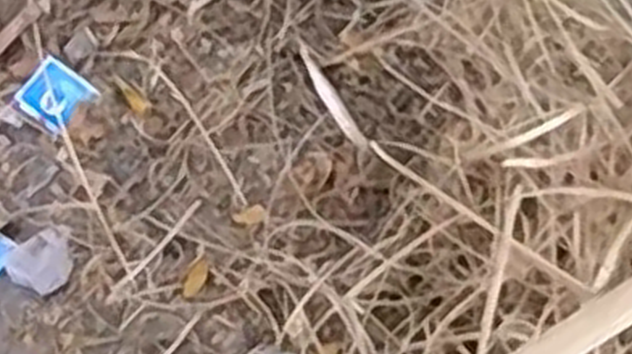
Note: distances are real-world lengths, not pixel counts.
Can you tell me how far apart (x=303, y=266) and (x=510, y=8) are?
0.929ft

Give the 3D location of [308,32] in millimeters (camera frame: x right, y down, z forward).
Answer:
(-8, -140, 1016)

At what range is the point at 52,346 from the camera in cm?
89.4

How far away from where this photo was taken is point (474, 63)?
91.7 centimetres

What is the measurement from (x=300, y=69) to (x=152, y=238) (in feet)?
0.719

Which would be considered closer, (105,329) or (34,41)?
(105,329)

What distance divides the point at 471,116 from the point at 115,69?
34.3cm

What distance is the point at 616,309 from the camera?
0.425 m

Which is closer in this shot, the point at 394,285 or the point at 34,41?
the point at 394,285

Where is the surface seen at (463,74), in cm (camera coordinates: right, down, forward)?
(12.7, -8.8, 91.8)

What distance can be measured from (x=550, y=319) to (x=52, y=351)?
0.425m

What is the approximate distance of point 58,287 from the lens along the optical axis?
0.914 meters

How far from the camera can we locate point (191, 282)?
0.913 meters

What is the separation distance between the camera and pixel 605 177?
850 millimetres

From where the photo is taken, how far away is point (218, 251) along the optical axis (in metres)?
0.925

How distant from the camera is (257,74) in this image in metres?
0.987

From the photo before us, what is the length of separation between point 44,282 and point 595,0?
0.550 meters

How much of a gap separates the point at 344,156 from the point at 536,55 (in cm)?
18.8

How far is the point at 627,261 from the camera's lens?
32.33 inches

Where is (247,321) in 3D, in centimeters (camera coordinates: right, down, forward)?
(-6.1, 12.8, 90.4)
